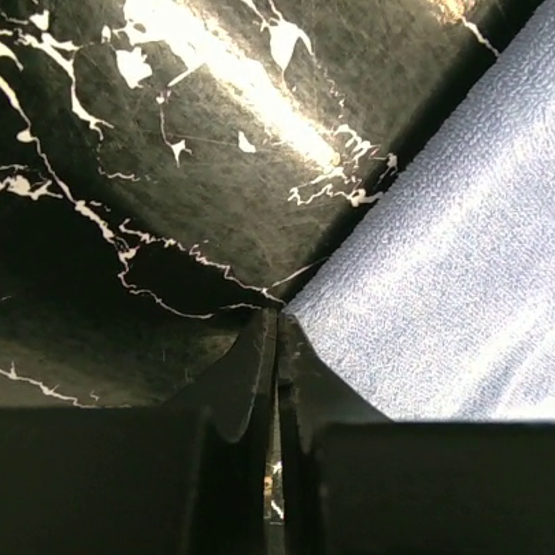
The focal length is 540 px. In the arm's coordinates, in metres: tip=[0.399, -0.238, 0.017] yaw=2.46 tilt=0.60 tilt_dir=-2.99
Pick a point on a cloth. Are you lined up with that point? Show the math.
Cloth: pixel (533, 273)
Spot straight below the gripper: (270, 317)
Offset right in the picture ≈ 0.094 m
Offset up in the picture ≈ -0.001 m
Picture right, in the arm's axes = (cos(yaw), sin(yaw)) = (cos(2.46), sin(2.46)) = (-0.777, 0.630)
Picture up, in the arm's axes = (-sin(yaw), cos(yaw)) = (-0.630, -0.777)
Move = offset right · picture right + offset up · picture up = 0.094 · (-0.777, 0.630) + (-0.001) · (-0.630, -0.777) = (-0.072, 0.060) m
Target = tip + move = (0.399, -0.238) + (-0.072, 0.060) = (0.327, -0.178) m
Distance to move = √((-0.072)² + 0.060²) = 0.094 m
Lined up (within 0.02 m)? 0.094 ≥ 0.02, so no
